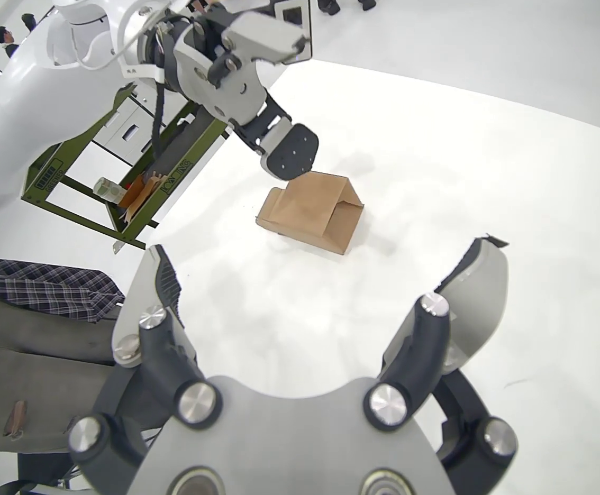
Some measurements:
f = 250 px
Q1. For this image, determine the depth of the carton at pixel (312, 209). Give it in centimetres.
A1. Around 30.9 cm.

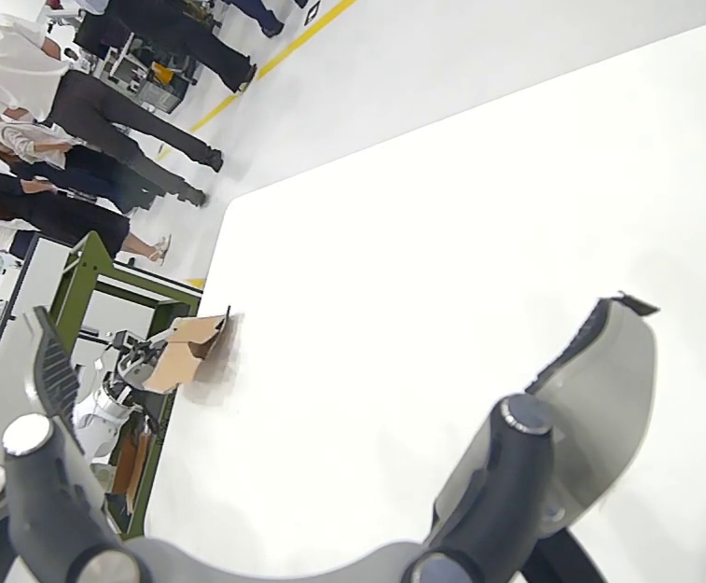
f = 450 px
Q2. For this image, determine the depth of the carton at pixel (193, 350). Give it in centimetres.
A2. Around 61.5 cm.

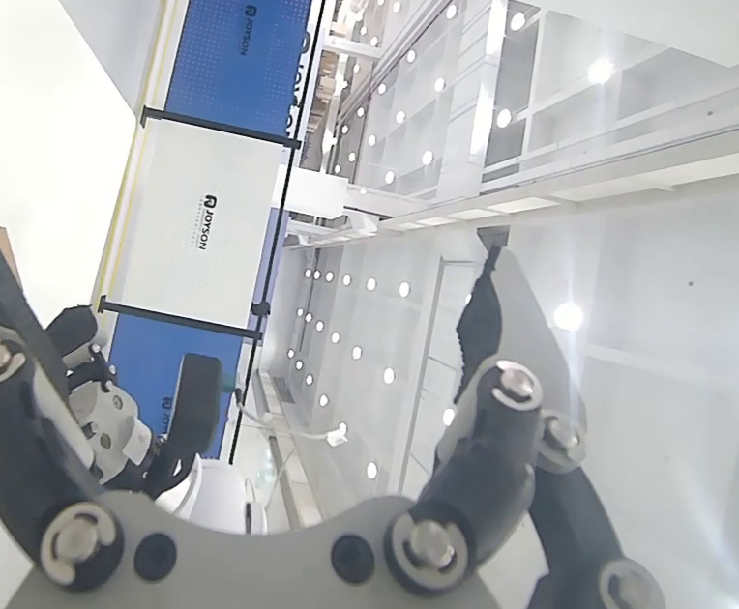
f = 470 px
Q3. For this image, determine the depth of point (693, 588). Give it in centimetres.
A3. Around 441.2 cm.

